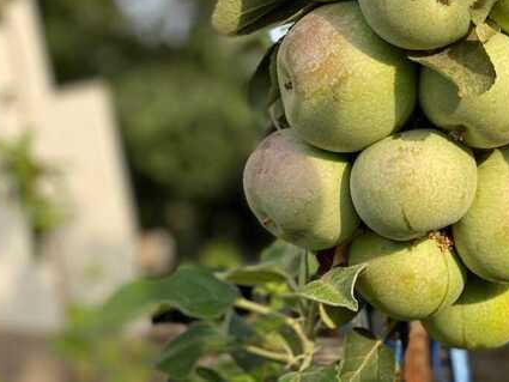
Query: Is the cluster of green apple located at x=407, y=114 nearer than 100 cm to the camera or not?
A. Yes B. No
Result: A.
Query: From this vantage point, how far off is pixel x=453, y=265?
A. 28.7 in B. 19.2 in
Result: A.
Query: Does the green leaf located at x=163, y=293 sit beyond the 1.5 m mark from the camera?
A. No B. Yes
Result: A.
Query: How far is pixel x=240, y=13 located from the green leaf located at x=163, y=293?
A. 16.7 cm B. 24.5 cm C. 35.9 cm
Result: A.
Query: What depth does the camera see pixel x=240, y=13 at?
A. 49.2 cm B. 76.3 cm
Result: B.
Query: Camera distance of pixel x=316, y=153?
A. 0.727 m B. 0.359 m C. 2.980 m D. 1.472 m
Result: A.
